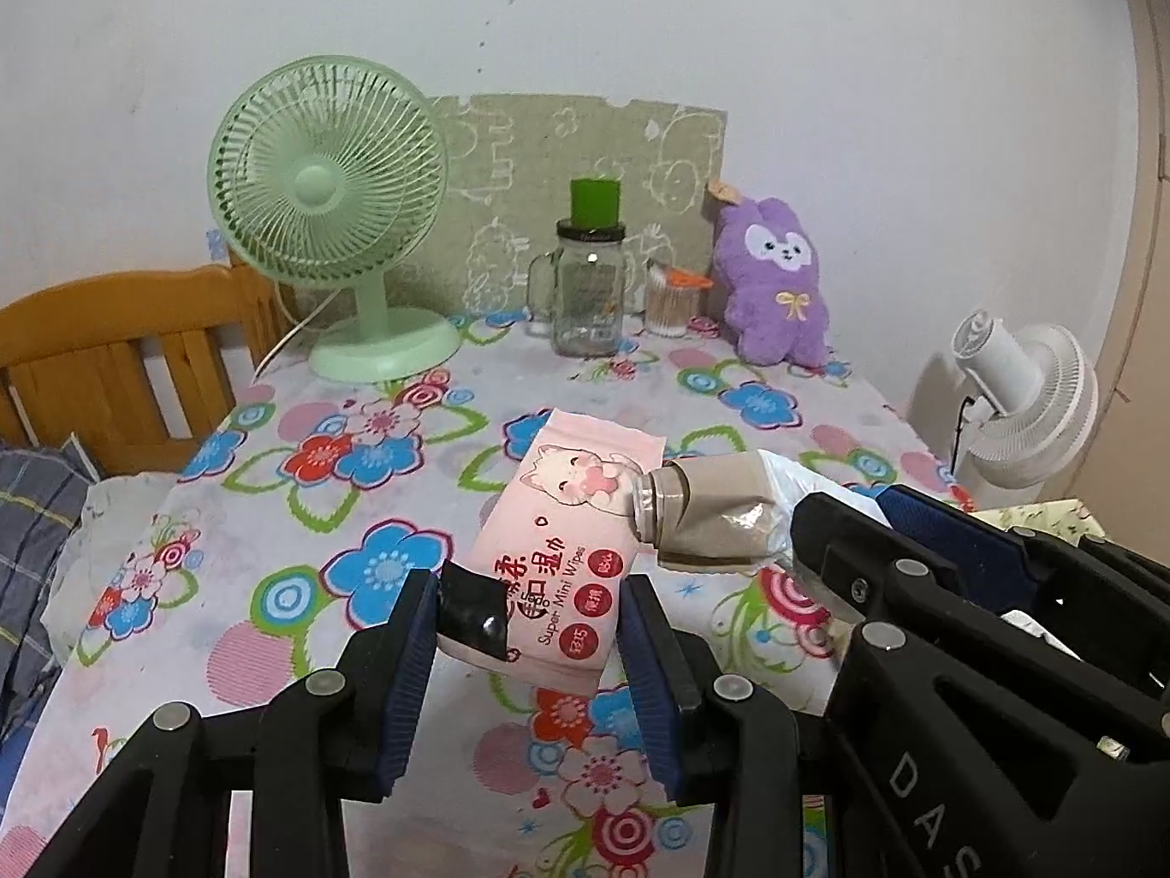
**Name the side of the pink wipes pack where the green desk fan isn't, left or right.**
right

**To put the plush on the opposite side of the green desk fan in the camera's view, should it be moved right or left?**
left

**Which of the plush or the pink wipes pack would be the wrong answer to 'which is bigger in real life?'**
the pink wipes pack

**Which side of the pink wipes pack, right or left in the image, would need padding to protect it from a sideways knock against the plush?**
right

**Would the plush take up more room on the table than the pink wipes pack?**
yes

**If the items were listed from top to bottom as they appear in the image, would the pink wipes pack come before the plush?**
no

